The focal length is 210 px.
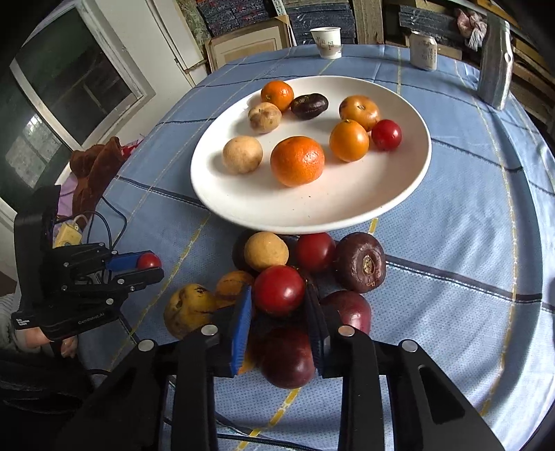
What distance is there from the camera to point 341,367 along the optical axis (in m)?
0.067

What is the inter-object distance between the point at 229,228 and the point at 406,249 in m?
0.162

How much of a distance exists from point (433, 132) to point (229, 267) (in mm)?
285

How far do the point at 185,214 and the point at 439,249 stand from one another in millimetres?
263

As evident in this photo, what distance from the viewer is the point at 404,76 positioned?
10.66 inches

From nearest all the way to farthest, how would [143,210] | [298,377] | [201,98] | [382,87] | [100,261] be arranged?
[298,377] → [100,261] → [382,87] → [143,210] → [201,98]

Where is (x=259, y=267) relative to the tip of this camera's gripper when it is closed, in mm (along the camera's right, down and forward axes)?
(-14, -17, 7)

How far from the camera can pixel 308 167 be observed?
6.43 inches

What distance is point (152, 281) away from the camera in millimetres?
187

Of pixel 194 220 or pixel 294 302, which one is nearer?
pixel 294 302

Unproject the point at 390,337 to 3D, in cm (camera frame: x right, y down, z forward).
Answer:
(7.8, 7.0, 12.2)

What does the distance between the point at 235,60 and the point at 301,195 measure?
2.242 ft

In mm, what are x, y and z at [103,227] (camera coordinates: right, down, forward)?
(-319, -17, 291)

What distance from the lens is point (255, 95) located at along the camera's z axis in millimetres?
263

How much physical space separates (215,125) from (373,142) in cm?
19.9

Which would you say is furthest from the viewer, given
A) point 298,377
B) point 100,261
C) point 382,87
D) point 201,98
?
point 201,98

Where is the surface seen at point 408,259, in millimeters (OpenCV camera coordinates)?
(101, 18, 145)

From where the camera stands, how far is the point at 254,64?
46.8 cm

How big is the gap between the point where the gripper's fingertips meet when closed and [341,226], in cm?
5.9

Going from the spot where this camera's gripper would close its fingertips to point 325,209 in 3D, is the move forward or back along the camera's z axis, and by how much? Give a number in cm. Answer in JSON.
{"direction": "forward", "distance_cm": 4.4}

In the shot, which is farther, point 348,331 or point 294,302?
point 294,302

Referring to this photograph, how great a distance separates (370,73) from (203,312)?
1.521ft

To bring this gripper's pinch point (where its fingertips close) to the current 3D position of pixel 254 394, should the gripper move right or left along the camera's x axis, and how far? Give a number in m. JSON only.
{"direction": "left", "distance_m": 0.019}

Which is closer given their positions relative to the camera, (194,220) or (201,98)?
(194,220)

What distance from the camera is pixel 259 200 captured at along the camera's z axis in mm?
198

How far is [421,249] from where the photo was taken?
144mm

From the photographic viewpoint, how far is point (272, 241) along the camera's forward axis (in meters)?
0.138
